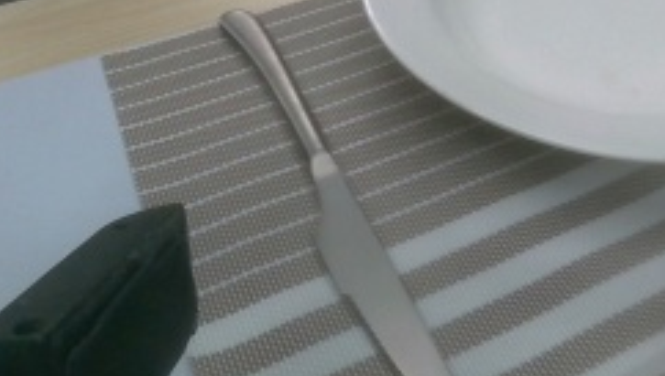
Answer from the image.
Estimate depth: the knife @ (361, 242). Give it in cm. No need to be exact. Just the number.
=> 21
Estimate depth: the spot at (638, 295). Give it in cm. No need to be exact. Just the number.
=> 19
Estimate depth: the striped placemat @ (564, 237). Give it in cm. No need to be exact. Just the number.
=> 21
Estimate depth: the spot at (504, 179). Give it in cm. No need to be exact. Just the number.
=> 22
